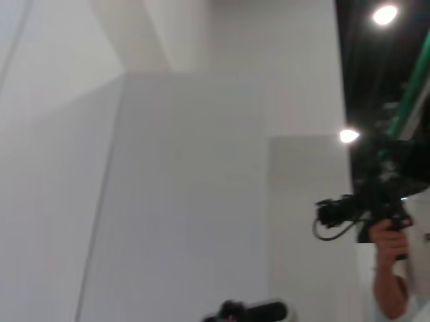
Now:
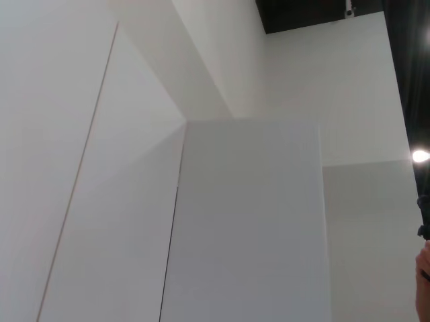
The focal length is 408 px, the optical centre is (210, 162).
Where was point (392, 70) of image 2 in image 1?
[333, 45]
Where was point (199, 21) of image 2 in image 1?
out of view
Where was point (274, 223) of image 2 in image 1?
[215, 184]
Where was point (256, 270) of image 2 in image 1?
[194, 232]
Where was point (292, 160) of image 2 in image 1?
[237, 121]
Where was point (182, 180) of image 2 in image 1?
[117, 135]
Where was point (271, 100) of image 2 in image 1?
[214, 66]
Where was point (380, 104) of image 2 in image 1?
[320, 78]
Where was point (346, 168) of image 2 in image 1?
[284, 139]
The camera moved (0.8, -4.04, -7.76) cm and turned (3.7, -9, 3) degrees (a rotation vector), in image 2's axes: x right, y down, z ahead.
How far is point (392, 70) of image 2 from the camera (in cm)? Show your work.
In image 1: (333, 45)
Lens distortion: small
Without the rotation = (333, 45) rotated by (-3.7, 9, -3) degrees = (398, 59)
Shift in y = 59 − 70 = -11 px
Pixels from centre = 59 − 162 = -103 px
Depth = (focal length × move down − pixels from centre × move ahead) / shift = (408 × (-4.04) − (-103) × (-7.76)) / (-11) = (-1648.32 − 799.28) / (-11) = -2447.6 / (-11) = 222.5 cm
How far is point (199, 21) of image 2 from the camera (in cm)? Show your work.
In image 1: out of view, so can't triangulate
Estimated depth ≈ 151.1 cm
